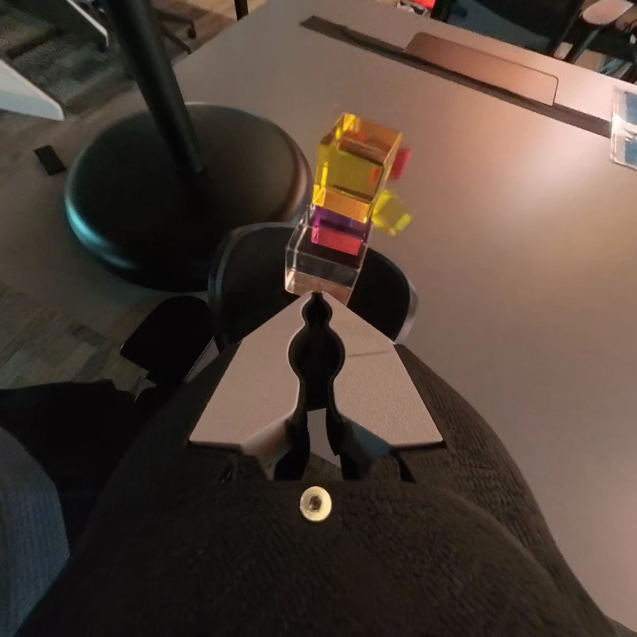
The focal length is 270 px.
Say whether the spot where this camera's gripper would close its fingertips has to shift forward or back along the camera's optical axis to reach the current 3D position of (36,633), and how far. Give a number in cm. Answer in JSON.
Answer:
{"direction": "back", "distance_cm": 11.4}

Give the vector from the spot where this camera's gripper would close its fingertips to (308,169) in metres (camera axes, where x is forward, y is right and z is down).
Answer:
(0.138, -0.011, -0.149)

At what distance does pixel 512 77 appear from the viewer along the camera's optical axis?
0.443 meters

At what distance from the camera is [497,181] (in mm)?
338

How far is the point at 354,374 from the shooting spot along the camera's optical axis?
84 millimetres

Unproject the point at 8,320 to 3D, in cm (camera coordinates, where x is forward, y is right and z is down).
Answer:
(105.3, -122.2, 0.7)

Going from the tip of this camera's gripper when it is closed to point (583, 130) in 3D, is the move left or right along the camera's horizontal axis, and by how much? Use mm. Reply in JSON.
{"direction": "right", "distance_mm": 394}

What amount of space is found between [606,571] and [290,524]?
0.282 meters

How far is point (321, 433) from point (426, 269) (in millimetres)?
191

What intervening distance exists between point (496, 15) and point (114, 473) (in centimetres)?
159.0

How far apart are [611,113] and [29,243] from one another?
795mm

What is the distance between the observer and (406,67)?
431 mm

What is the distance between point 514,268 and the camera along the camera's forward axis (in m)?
0.286

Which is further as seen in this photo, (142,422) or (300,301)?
(142,422)

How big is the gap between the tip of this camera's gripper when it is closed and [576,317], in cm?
28.2

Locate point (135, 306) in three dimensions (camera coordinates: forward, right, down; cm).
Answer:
(23.8, -16.3, -1.1)

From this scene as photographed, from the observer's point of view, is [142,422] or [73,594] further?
[142,422]

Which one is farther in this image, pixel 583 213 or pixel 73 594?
pixel 583 213

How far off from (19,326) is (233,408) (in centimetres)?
150.7

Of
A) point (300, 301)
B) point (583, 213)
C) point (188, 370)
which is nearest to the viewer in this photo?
point (300, 301)

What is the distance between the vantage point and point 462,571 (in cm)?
4.2

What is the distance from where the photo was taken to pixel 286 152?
286 millimetres

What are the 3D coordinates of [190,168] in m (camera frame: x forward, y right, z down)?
(0.256, -0.123, -0.144)

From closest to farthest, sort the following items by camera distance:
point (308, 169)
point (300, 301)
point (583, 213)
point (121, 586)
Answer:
point (121, 586)
point (300, 301)
point (308, 169)
point (583, 213)

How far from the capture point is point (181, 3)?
7.076 ft

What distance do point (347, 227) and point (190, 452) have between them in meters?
0.102

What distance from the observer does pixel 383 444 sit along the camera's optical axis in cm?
6.4
